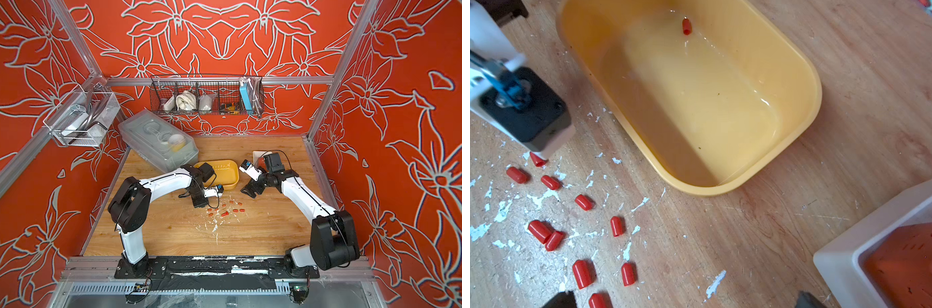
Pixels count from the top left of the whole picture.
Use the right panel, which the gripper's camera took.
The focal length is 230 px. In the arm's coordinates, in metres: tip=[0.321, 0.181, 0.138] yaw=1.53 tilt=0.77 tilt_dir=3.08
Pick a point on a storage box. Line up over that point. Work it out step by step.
Storage box: at (721, 121)
Where the gripper would land: (687, 279)
Offset right in the picture ≈ 0.038 m
Offset up in the picture ≈ 0.157 m
Picture right, in the arm's axes = (cos(yaw), sin(yaw)) = (cos(1.53), sin(1.53)) = (0.041, 0.999)
Picture up, in the arm's axes = (-sin(yaw), cos(yaw)) = (-0.999, 0.041)
Move = offset right × picture right + offset up × picture up = 0.038 × (0.041, 0.999) + 0.157 × (-0.999, 0.041) = (-0.155, 0.044) m
Goal = tip + move = (0.321, 0.181) + (-0.155, 0.044) = (0.166, 0.225) m
Length of the move = √((-0.155)² + 0.044²) = 0.161 m
Lined up before moving (within 0.02 m)? 0.161 ≥ 0.02, so no
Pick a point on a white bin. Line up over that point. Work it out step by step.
White bin: at (836, 260)
Where the gripper would land: (687, 279)
Offset right in the picture ≈ 0.113 m
Offset up in the picture ≈ 0.018 m
Picture right, in the arm's axes = (cos(yaw), sin(yaw)) = (cos(1.53), sin(1.53)) = (0.041, 0.999)
Picture up, in the arm's axes = (-sin(yaw), cos(yaw)) = (-0.999, 0.041)
Move = offset right × picture right + offset up × picture up = 0.113 × (0.041, 0.999) + 0.018 × (-0.999, 0.041) = (-0.013, 0.114) m
Goal = tip + move = (0.321, 0.181) + (-0.013, 0.114) = (0.308, 0.295) m
Length of the move = √((-0.013)² + 0.114²) = 0.115 m
Lined up before moving (within 0.02 m)? 0.115 ≥ 0.02, so no
